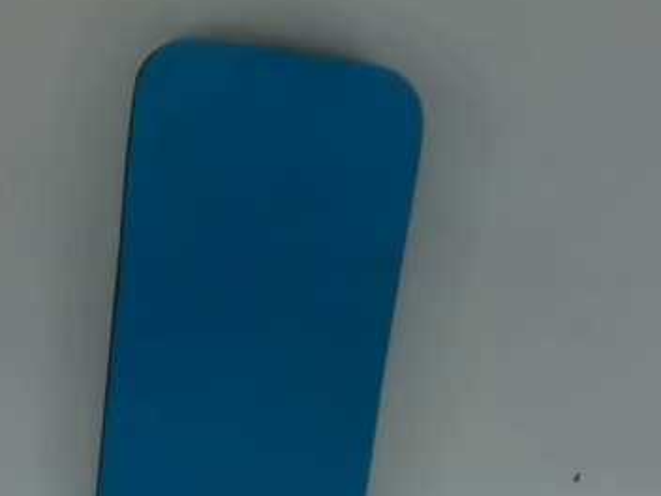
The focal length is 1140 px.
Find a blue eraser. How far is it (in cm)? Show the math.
Pixel: (256, 342)
Edge pixels: (111, 330), (386, 356)
Apparent span = √((386 - 111)² + (356 - 330)²) = 276 px
Real span ≈ 4.9 cm
Depth = focal length × real span / apparent span = 1140 × 4.9 / 276 = 20.2 cm
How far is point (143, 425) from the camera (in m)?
0.20
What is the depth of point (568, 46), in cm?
20.5
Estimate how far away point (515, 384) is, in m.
0.22
